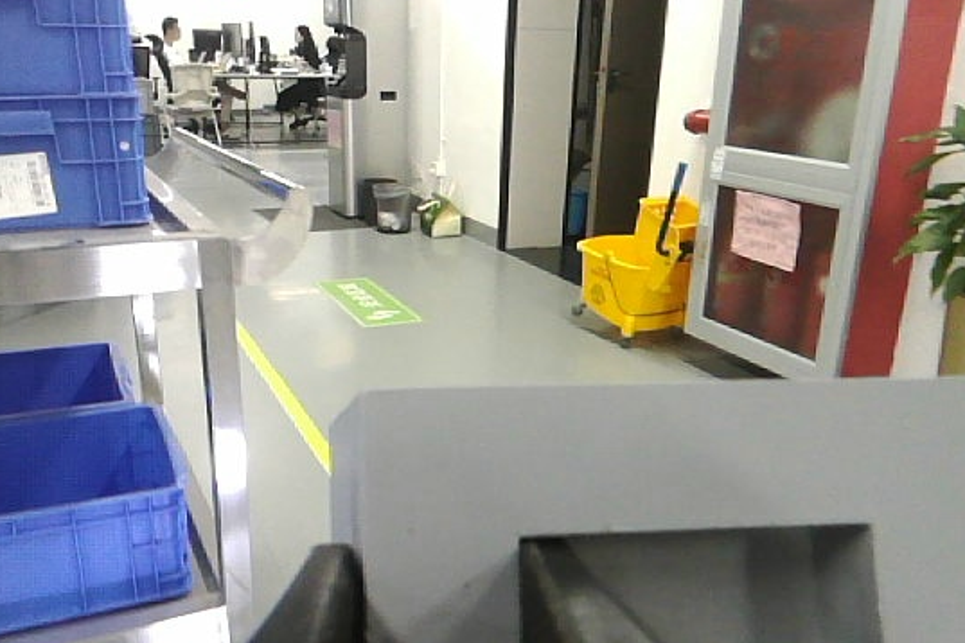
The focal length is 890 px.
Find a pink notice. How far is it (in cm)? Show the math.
Position in the image: (766, 229)
Endpoints: (761, 262), (770, 197)
Apparent size = √((770 - 761)² + (262 - 197)²) = 66 px
True size ≈ 21.2 cm
Depth = focal length · true size / apparent size = 890 · 21.2 / 66 = 285.9 cm
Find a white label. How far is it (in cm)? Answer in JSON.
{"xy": [8, 185], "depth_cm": 107.8}
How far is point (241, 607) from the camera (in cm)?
117.7
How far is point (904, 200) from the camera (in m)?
2.556
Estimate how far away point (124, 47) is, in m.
1.035
